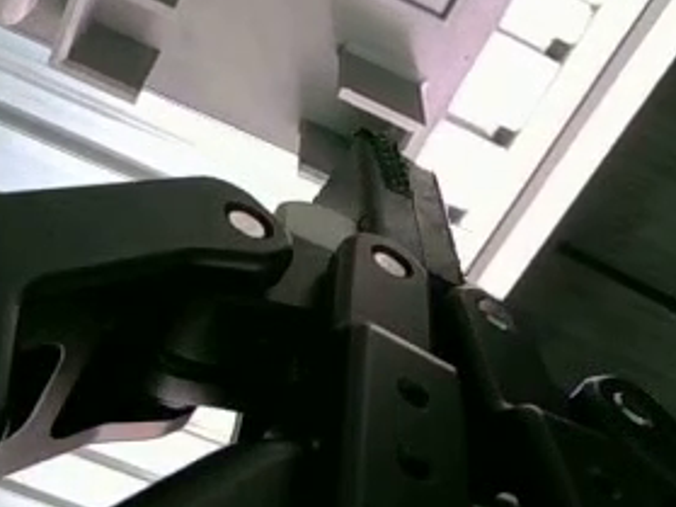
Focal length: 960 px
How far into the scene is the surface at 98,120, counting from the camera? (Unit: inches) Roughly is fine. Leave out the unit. 15
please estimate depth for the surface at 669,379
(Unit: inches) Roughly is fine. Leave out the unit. 60
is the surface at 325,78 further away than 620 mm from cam No
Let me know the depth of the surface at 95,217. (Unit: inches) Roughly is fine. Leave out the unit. 4
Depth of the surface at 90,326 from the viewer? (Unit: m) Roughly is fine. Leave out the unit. 0.10
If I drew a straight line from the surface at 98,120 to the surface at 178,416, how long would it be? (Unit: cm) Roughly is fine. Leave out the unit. 29
